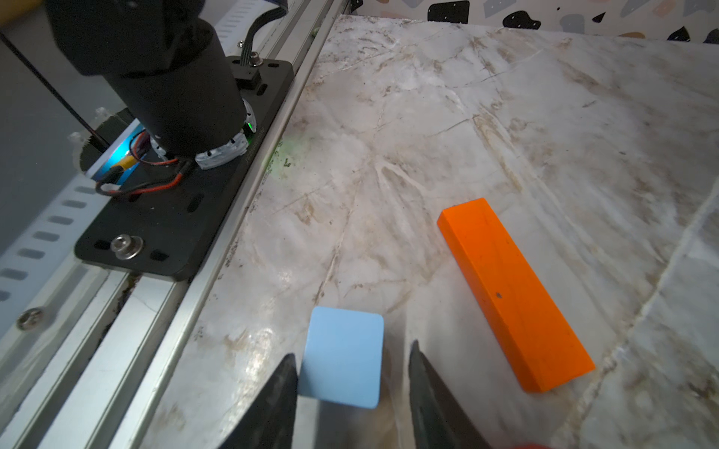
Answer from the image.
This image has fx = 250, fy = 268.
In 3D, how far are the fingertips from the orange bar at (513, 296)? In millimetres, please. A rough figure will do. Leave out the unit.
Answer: 83
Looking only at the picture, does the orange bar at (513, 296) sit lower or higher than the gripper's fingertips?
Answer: higher
